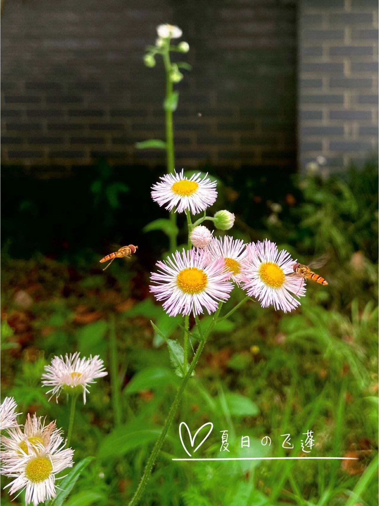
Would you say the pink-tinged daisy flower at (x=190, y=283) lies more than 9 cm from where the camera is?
yes

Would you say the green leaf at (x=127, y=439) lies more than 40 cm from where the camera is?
no

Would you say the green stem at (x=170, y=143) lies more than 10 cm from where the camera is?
yes

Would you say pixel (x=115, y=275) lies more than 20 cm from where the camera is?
yes

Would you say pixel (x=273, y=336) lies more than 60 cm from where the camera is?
no

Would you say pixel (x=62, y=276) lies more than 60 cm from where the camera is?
no

